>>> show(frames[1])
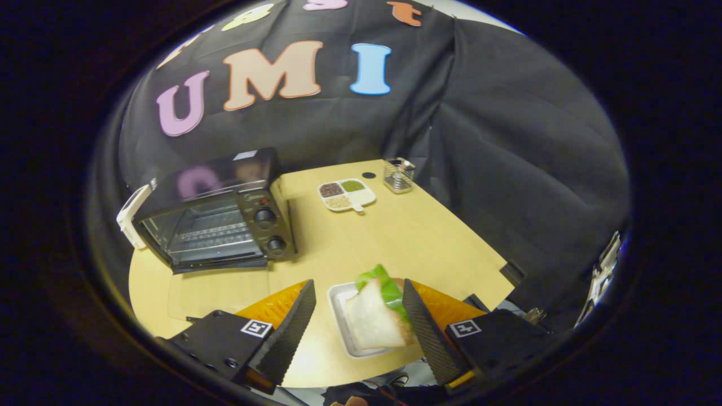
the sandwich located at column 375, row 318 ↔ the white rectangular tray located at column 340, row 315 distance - 10.8 cm
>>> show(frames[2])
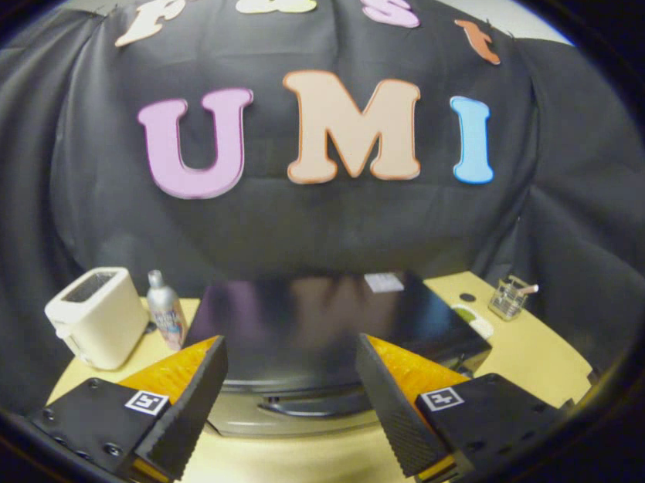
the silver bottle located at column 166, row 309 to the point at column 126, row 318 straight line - 10.4 cm
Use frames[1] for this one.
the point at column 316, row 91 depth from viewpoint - 52.2 cm
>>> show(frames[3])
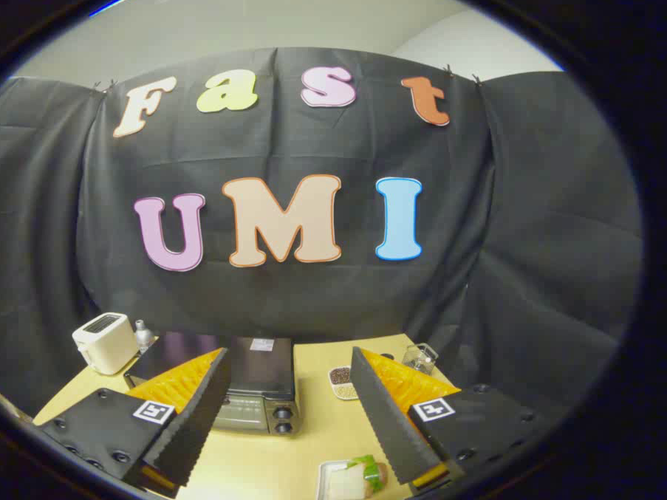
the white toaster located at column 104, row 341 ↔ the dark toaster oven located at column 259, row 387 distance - 49.8 cm
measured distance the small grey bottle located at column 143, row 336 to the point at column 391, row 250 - 82.8 cm
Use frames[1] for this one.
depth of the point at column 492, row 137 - 58.8 cm
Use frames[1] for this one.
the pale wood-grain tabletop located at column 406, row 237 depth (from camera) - 42.5 cm
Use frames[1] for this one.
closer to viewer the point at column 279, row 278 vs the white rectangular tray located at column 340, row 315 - the white rectangular tray located at column 340, row 315
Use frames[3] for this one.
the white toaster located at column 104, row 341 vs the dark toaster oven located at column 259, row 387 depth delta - 5.3 cm
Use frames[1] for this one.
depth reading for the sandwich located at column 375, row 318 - 16.6 cm
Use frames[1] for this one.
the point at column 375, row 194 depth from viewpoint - 57.8 cm
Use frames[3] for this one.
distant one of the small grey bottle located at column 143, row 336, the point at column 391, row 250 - the point at column 391, row 250
